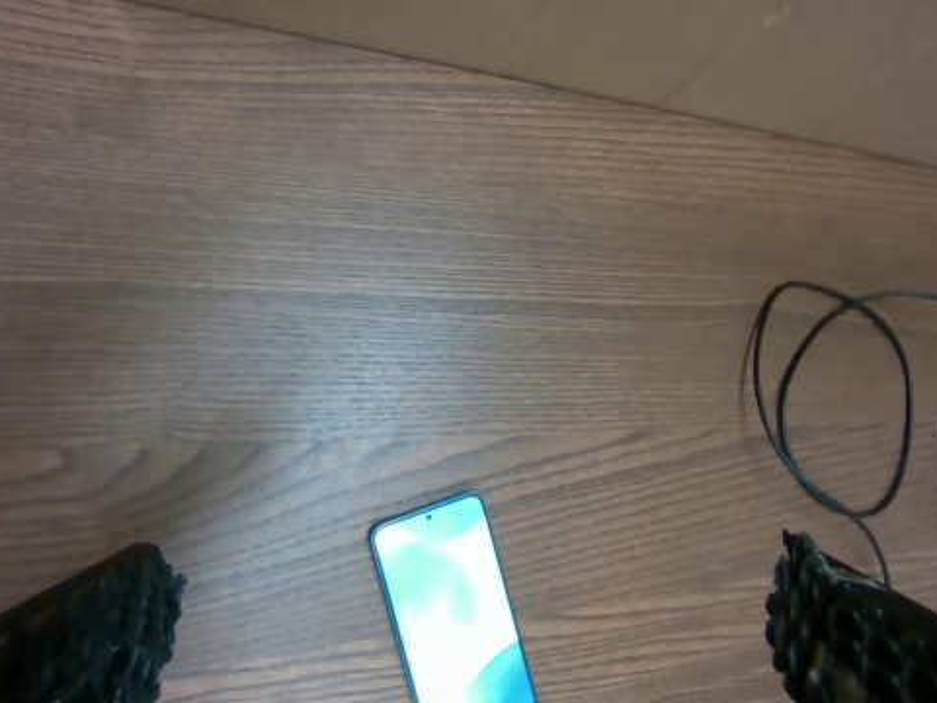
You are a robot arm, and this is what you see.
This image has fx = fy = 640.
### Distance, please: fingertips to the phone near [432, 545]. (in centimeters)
30.9 cm

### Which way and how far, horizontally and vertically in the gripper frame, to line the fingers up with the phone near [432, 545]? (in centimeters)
2.9 cm to the left; 20.6 cm down

